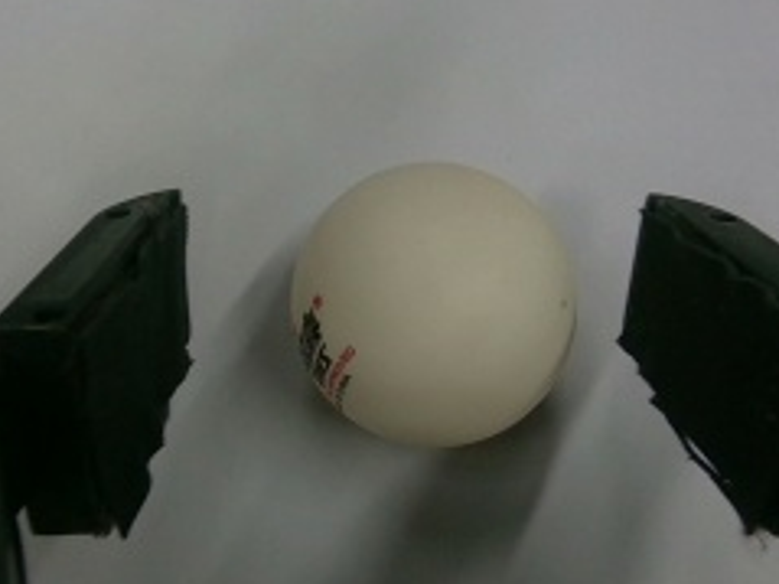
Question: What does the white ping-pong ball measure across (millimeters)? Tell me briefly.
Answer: Looks like 37mm.

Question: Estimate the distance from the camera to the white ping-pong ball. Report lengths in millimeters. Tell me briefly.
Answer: Its depth is about 86mm.

